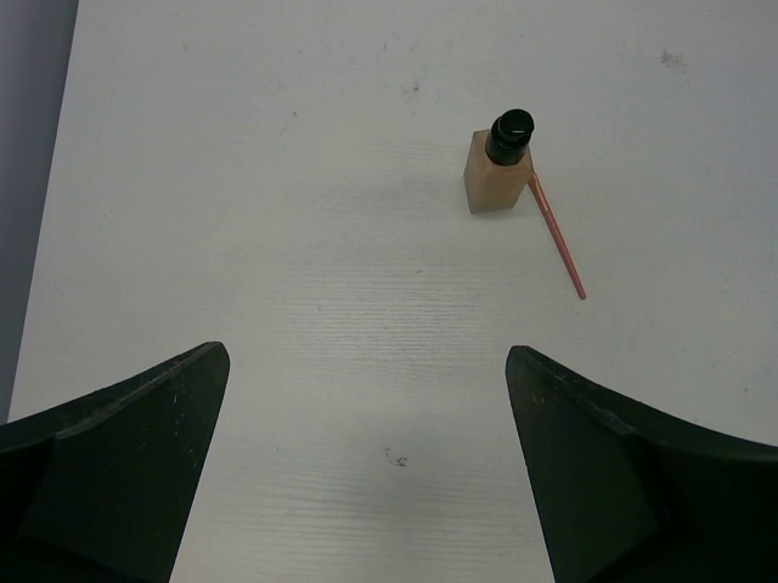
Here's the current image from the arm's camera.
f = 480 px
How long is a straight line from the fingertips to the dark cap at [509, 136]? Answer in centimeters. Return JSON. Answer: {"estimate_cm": 16.2}
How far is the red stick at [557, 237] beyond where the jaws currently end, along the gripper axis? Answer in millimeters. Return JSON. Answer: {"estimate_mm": 163}
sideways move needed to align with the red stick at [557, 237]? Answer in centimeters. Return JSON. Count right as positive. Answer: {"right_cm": 12.6}
